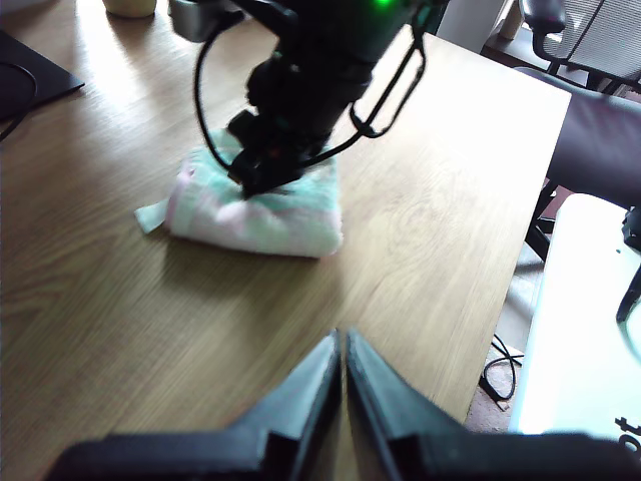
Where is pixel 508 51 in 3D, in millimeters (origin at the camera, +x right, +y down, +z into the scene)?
(613, -658, 1543)

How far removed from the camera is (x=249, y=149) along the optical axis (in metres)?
0.295

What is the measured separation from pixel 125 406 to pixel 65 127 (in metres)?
0.271

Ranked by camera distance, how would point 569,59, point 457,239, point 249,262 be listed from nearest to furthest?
point 249,262, point 457,239, point 569,59

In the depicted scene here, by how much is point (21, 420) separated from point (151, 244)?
0.138 metres

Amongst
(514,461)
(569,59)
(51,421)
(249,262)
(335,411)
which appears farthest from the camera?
(569,59)

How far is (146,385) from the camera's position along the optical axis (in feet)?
0.888

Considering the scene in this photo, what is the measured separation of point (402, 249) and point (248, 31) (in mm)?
387

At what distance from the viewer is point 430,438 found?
0.056 meters

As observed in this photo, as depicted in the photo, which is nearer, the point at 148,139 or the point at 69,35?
the point at 148,139

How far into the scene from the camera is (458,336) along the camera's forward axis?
33.8 cm

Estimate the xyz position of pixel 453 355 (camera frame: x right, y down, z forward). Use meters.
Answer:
(0.090, 0.078, 0.326)

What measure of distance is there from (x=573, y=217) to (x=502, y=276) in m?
0.142

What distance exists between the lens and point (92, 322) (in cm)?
29.0

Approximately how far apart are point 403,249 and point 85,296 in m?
0.242

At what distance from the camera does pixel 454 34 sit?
157.9 centimetres

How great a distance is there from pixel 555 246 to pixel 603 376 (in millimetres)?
149

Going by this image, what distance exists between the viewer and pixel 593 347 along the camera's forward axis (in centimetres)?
35.3

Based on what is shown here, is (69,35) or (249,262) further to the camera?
(69,35)

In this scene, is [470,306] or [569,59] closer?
[470,306]

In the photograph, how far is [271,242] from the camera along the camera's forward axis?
32.4 centimetres

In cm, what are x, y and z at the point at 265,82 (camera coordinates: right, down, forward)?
(-3.9, -10.5, 29.2)

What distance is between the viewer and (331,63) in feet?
0.878
